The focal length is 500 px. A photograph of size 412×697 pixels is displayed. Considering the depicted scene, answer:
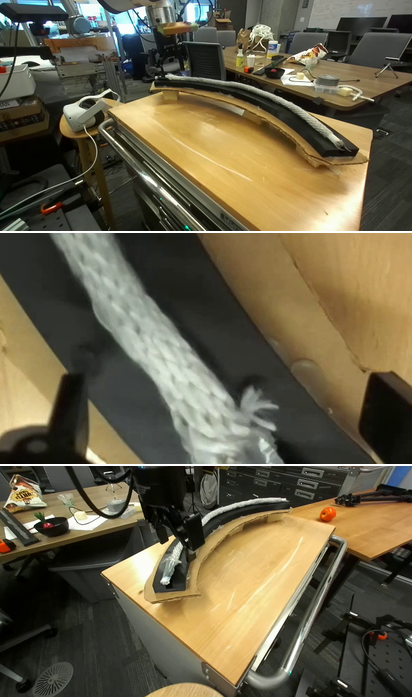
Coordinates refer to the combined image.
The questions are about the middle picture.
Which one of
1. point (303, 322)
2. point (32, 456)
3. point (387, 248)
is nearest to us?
point (32, 456)

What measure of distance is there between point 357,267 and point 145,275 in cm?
12.6

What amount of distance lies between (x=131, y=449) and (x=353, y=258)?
0.466 feet

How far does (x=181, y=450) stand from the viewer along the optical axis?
19.0 centimetres

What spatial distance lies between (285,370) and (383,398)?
39mm

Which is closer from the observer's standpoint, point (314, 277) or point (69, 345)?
point (69, 345)

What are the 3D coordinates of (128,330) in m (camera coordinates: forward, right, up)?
(0.170, -0.027, 0.006)

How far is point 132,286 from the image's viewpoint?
168 millimetres

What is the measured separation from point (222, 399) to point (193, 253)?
52mm

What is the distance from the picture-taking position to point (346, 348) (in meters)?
0.205

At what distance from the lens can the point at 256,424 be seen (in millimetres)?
188

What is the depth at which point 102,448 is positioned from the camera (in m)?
0.211

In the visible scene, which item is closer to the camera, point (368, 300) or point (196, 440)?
point (196, 440)

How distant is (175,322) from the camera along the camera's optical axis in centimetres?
17.4

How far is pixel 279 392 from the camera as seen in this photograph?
189mm

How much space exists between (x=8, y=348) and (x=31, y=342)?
0.014 metres

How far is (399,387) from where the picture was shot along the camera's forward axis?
0.154 m

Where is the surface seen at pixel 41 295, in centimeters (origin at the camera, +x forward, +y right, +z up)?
(16.9, -5.7, 1.9)

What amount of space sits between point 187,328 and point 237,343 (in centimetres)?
1.9

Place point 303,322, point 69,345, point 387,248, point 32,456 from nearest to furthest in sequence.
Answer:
point 32,456, point 69,345, point 303,322, point 387,248

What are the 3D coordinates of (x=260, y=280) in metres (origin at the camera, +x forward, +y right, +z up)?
(0.195, 0.020, 0.025)

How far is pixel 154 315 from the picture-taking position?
17.1cm
